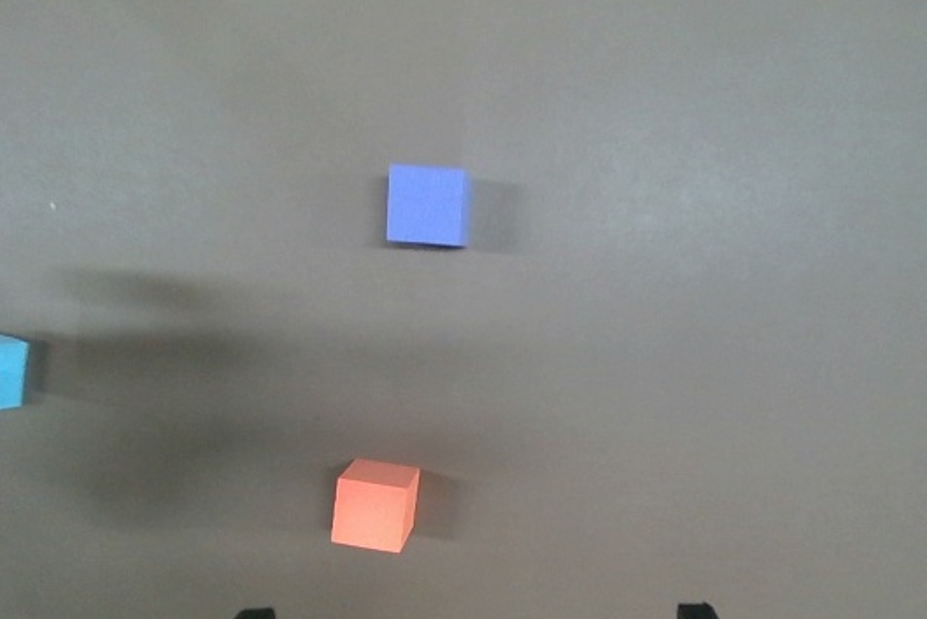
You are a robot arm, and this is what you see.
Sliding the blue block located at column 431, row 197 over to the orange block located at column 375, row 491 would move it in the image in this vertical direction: down.
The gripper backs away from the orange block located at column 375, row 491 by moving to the right.
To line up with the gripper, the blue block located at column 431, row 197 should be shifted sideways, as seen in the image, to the right.
